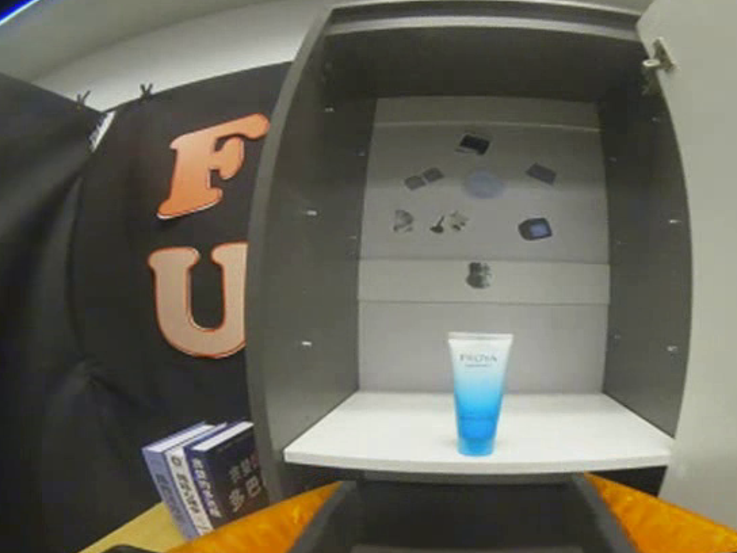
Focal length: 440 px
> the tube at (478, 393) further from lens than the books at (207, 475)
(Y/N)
N
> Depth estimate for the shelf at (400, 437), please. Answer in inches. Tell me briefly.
Measured from the camera, the shelf at (400, 437) is 17.3 in away.
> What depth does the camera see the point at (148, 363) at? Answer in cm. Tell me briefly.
Looking through the camera, the point at (148, 363) is about 105.0 cm away.
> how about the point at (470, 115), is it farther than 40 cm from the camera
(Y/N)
Y
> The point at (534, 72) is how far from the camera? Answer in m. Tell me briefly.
The point at (534, 72) lies at roughly 0.549 m from the camera.
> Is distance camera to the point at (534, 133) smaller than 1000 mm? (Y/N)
Y
